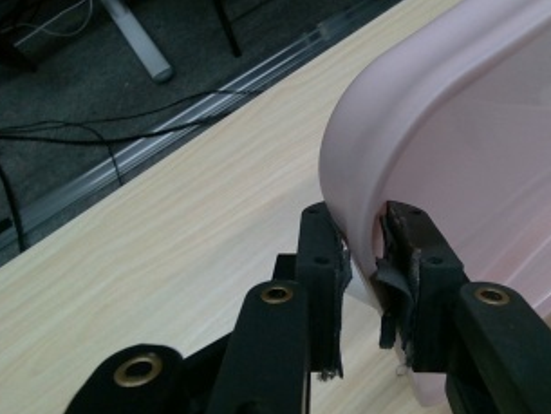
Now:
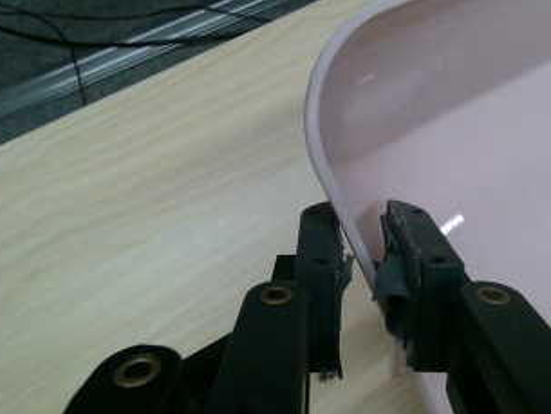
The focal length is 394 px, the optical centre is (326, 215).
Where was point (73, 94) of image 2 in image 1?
[112, 183]
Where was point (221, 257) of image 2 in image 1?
[238, 276]
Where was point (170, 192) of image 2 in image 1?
[196, 233]
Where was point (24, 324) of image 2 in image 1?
[99, 347]
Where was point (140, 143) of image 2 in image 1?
[170, 202]
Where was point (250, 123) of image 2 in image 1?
[249, 173]
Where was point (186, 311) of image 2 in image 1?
[217, 320]
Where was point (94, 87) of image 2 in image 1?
[130, 174]
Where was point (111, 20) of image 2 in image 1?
[138, 116]
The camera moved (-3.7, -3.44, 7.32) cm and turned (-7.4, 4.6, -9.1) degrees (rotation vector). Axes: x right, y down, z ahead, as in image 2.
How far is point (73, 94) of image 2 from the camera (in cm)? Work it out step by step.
Match in image 1: (112, 183)
Lens distortion: small
With the camera's turn undone = (112, 183) rotated by (7.4, -4.6, 9.1) degrees = (76, 89)
Shift in y = 89 - 94 = -5 px, too small to triangulate
Depth by eye ≈ 100.7 cm
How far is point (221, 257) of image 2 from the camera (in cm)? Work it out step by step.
Match in image 1: (238, 276)
Lens distortion: small
With the camera's turn undone = (238, 276) rotated by (7.4, -4.6, 9.1) degrees = (201, 208)
Shift in y = 208 - 257 = -49 px
Pixels from centre = 208 - 215 = -7 px
Depth = (focal length × move down - pixels from centre × move ahead) / shift = (394 × (-3.44) - (-7) × 7.32) / (-49) = (-1355.36 - (-51.24)) / (-49) = -1304.12 / (-49) = 26.6 cm
